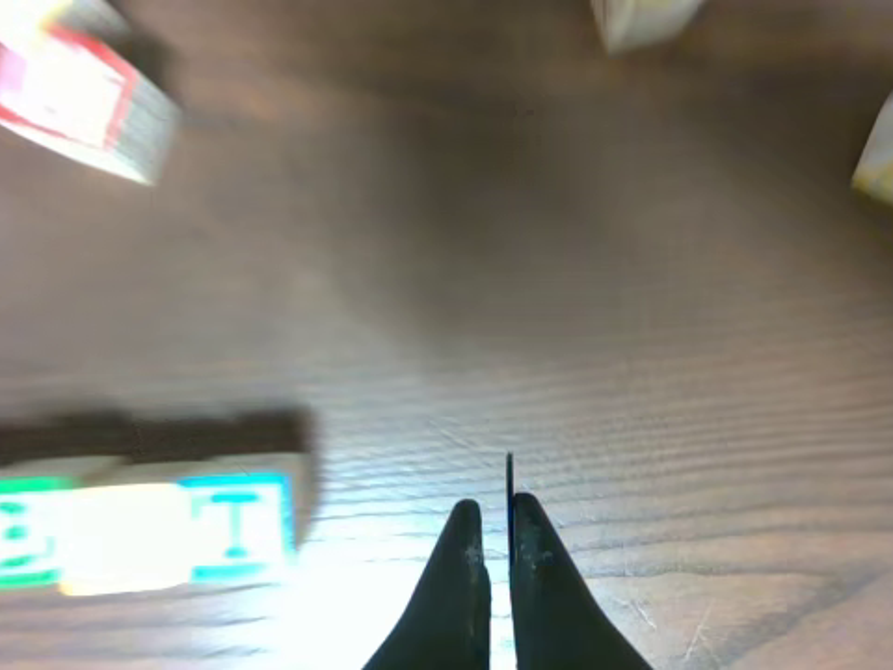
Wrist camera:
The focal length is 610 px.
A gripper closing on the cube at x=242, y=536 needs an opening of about 0.03 m.
